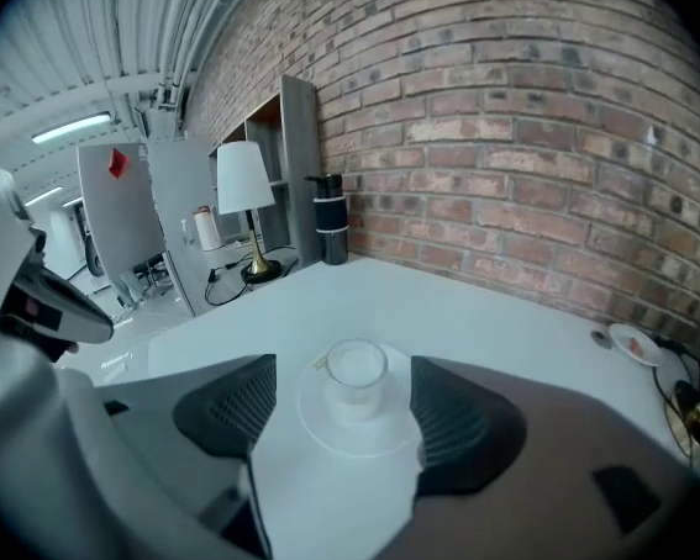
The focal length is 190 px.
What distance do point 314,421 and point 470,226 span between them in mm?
439

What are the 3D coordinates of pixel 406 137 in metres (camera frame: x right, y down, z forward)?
(0.134, -0.327, 0.355)

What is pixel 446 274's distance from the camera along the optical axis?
0.435 m

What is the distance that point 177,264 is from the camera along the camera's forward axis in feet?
3.664

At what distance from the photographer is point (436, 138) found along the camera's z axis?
319 millimetres

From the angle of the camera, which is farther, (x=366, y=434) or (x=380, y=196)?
(x=380, y=196)

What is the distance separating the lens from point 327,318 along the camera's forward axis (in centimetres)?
32.8

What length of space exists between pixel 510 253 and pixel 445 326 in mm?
219

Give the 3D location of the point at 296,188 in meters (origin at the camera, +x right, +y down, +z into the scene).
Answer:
(-0.155, -0.270, 0.498)

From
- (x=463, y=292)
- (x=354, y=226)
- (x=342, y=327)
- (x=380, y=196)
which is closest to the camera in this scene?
(x=342, y=327)

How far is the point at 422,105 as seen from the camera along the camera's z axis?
0.297 meters

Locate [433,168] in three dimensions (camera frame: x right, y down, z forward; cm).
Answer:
(18.7, -24.4, 35.3)

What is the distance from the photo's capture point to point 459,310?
328 millimetres

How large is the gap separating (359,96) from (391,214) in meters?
0.333

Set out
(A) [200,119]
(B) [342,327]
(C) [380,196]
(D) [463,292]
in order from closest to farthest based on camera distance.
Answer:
(B) [342,327], (D) [463,292], (C) [380,196], (A) [200,119]

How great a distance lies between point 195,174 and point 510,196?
1733 mm

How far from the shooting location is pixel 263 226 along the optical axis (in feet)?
2.251

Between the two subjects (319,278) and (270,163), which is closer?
(319,278)

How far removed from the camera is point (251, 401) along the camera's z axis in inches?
2.43

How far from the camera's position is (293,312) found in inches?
13.58

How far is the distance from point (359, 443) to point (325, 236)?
449 mm

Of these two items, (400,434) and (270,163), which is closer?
(400,434)

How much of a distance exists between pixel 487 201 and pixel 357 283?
333mm
